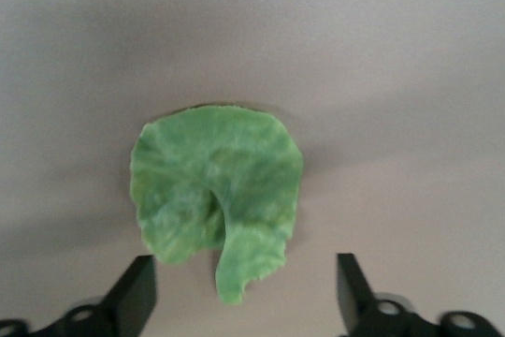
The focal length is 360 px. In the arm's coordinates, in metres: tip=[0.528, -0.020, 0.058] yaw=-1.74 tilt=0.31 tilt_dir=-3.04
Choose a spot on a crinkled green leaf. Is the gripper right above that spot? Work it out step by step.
Crinkled green leaf: pixel (217, 169)
Spot straight below the gripper: (243, 185)
Error right in the image ≈ -0.015 m
Error up in the image ≈ 0.012 m
Image right, in the arm's axes = (cos(yaw), sin(yaw)) = (cos(-1.74), sin(-1.74)) = (-0.168, -0.986)
Image up, in the arm's axes = (-sin(yaw), cos(yaw)) = (0.986, -0.168)
Move = error right × image right + error up × image up = -0.015 × (-0.168, -0.986) + 0.012 × (0.986, -0.168) = (0.014, 0.013) m
Goal = tip + move = (0.528, -0.020) + (0.014, 0.013) = (0.542, -0.007) m
Length of the move = √(0.014² + 0.013²) = 0.019 m
Lined up (within 0.02 m)? 0.019 < 0.02, so yes
